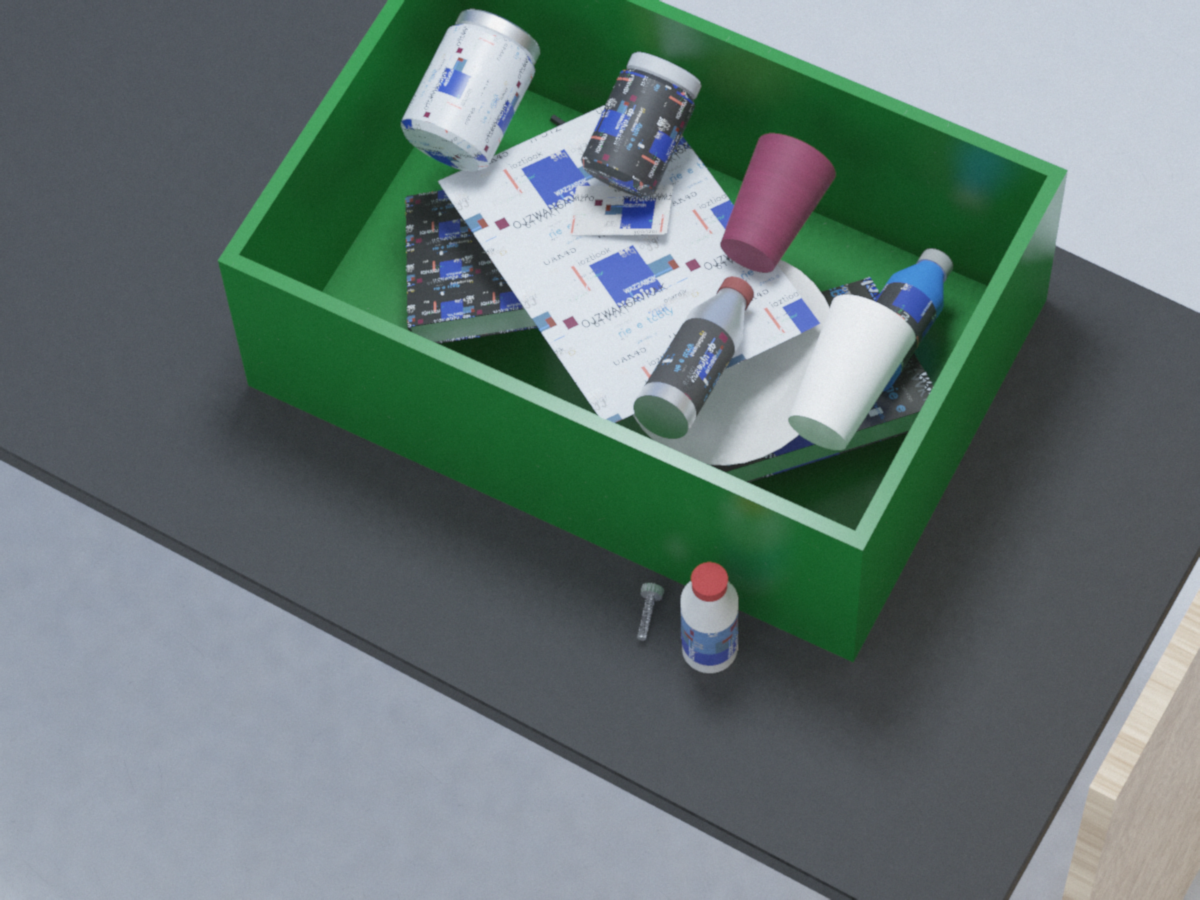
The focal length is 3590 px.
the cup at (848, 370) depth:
2.97 meters
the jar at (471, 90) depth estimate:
3.08 meters
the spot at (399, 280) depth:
3.25 meters
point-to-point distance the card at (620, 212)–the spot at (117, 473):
0.50 meters
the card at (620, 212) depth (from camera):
3.11 meters
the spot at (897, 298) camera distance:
3.11 meters
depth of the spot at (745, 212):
3.05 meters
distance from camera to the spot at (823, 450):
3.10 meters
